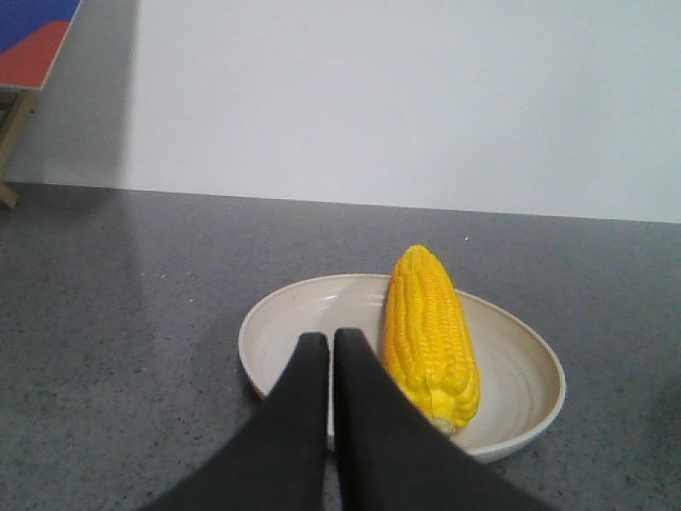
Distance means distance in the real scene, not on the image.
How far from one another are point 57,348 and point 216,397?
4.63 inches

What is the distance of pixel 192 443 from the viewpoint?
27.4 centimetres

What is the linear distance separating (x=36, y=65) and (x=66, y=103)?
10.13 inches

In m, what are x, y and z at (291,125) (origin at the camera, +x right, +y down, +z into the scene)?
(-0.045, -0.145, 0.681)

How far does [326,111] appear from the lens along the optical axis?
67.7 centimetres

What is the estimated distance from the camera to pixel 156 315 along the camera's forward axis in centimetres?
39.4

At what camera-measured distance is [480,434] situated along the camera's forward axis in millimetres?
285

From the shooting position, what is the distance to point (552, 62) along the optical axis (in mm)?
663

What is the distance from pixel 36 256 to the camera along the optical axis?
476 millimetres

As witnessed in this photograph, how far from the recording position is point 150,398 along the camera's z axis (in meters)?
0.305

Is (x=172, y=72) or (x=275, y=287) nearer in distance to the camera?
(x=275, y=287)

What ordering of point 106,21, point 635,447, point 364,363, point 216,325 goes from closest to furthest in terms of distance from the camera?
1. point 364,363
2. point 635,447
3. point 216,325
4. point 106,21

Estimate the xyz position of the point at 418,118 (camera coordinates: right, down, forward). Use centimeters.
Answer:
(12.2, -15.3, 68.3)

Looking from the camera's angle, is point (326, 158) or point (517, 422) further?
point (326, 158)

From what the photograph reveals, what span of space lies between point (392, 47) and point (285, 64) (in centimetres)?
13.4

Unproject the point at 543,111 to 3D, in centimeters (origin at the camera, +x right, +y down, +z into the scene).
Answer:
(28.4, -16.3, 68.4)

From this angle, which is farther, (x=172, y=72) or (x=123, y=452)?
(x=172, y=72)

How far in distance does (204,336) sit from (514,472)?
0.703 feet

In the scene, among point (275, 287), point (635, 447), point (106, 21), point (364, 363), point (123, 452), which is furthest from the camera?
point (106, 21)

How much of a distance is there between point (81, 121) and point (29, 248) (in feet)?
0.793

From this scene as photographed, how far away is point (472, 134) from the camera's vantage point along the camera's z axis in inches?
27.27

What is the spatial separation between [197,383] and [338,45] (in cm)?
47.3

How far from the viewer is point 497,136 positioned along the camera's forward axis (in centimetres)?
69.5
